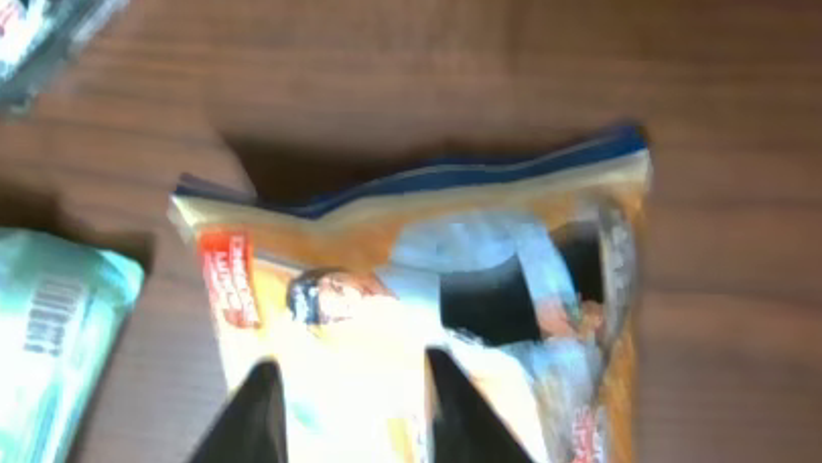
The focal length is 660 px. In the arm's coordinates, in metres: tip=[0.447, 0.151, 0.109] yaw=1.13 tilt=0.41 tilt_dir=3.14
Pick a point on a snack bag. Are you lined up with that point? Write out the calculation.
Snack bag: at (467, 256)
Where the gripper would land: (387, 283)
Error right in the picture: about 0.019 m
Error up in the picture: about 0.006 m
Picture right, in the arm's axes = (cos(yaw), sin(yaw)) = (cos(1.13), sin(1.13)) = (0.427, 0.904)
Picture up, in the arm's axes = (-sin(yaw), cos(yaw)) = (-0.904, 0.427)
Move = error right * picture right + error up * picture up = 0.019 * (0.427, 0.904) + 0.006 * (-0.904, 0.427) = (0.003, 0.020) m
New position = tip + move = (0.447, 0.151) + (0.003, 0.020) = (0.450, 0.171) m
Length of the move = sqrt(0.003^2 + 0.020^2) = 0.02022 m
Lined up (within 0.02 m)? 0.02022 >= 0.02, so no
